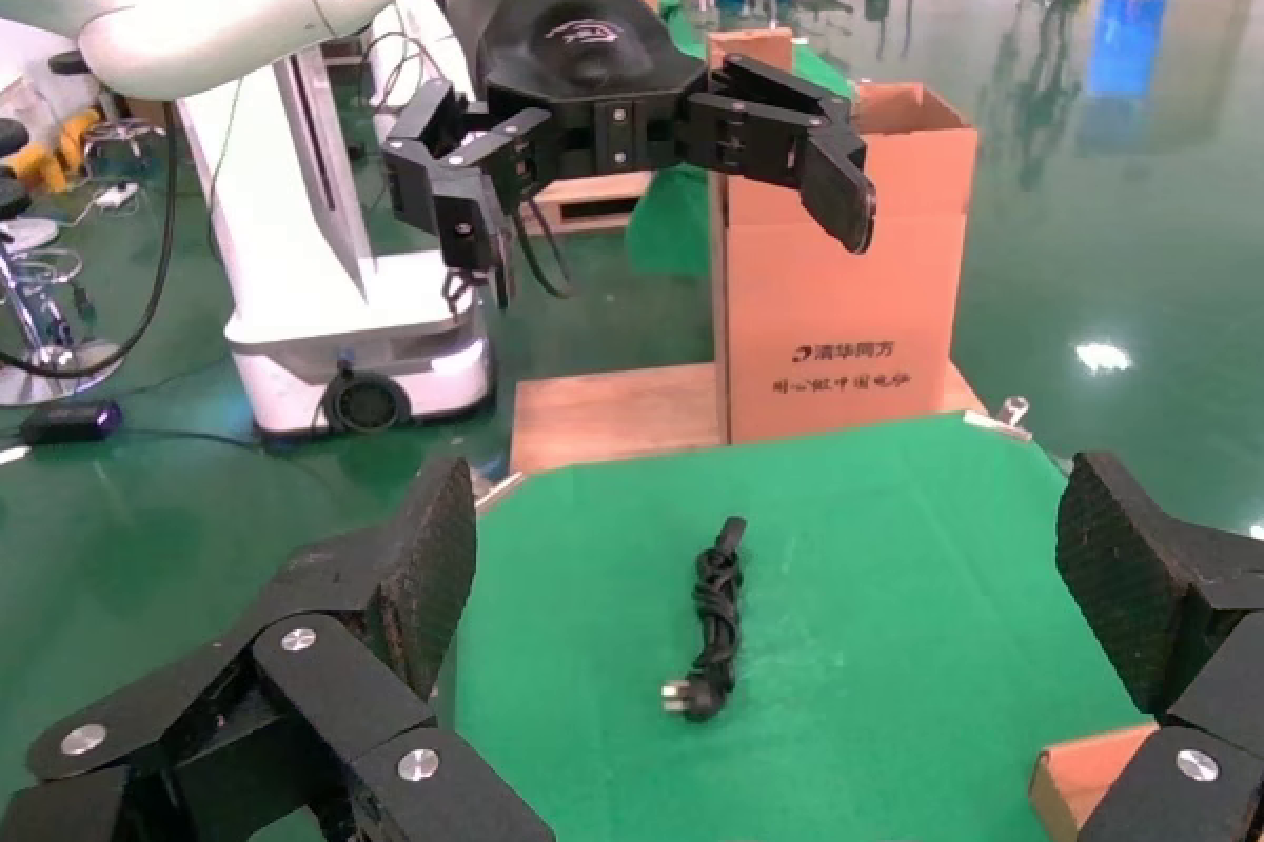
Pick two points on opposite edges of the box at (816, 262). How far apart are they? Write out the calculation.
Physical size ≈ 42.6 cm
Endpoints: (717, 267), (961, 255)
Apparent size = √((961 − 717)² + (267 − 255)²) = 244 px
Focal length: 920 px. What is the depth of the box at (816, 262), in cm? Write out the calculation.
Distance = focal length × physical size / apparent size = 920 × 42.6 / 244 = 160.6 cm
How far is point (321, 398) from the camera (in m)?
2.26
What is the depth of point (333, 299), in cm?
220.6
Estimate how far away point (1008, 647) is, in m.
0.75
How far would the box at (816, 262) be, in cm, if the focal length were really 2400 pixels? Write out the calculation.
Distance = focal length × physical size / apparent size = 2400 × 42.6 / 244 = 419.0 cm
